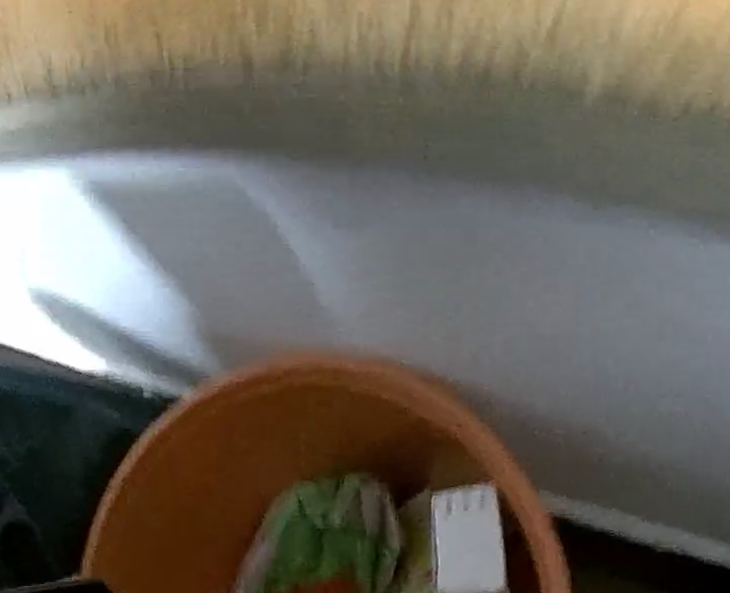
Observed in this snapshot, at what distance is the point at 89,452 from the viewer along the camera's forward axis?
1.109 ft

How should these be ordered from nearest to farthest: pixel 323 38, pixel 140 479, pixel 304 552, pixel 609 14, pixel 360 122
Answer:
1. pixel 609 14
2. pixel 323 38
3. pixel 360 122
4. pixel 140 479
5. pixel 304 552

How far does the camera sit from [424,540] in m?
0.346

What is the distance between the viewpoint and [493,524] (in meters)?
0.243

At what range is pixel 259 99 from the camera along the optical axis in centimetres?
10.8

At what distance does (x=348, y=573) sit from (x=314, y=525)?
0.035 meters

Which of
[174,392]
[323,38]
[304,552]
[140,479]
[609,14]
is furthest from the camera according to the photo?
[174,392]

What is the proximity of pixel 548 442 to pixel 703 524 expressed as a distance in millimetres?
111

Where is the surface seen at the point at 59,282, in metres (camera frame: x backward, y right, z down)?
(-0.368, -0.195, -0.019)

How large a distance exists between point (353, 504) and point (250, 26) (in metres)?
0.302

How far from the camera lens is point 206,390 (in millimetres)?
296

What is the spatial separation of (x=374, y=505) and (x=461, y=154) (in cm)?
27.8

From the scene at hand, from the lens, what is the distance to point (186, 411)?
0.970 feet

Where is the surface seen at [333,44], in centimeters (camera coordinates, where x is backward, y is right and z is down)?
(-8.7, -0.6, -3.8)

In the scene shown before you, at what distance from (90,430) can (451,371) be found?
0.226 m

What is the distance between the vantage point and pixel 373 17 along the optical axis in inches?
3.18

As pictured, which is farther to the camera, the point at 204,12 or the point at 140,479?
the point at 140,479

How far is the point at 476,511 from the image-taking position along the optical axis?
24.9cm

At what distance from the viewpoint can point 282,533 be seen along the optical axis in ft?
1.162

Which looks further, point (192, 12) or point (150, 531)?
point (150, 531)

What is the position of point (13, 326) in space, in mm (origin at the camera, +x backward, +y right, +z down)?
(-533, -336, 7)

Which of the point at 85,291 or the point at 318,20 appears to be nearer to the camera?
the point at 318,20

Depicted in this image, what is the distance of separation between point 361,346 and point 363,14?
0.681ft
